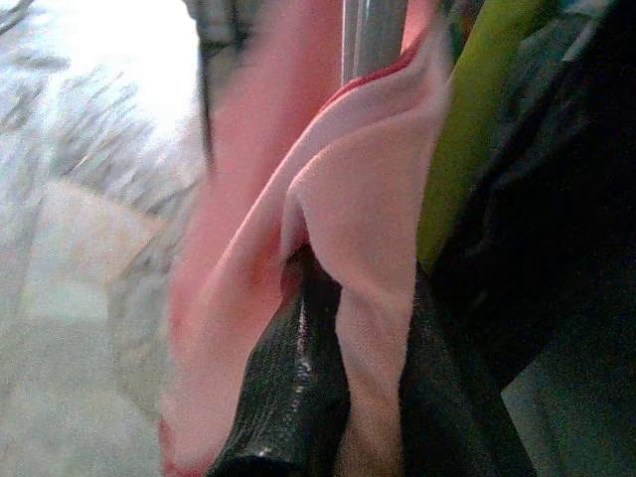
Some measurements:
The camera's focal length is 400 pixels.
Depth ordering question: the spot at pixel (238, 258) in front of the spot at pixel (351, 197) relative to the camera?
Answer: no
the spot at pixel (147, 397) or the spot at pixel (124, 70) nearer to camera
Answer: the spot at pixel (147, 397)
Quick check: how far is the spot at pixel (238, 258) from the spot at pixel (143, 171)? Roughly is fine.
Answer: about 99 cm
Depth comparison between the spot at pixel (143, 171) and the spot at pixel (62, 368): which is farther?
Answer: the spot at pixel (143, 171)
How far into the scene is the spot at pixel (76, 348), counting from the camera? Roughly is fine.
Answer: about 72 cm
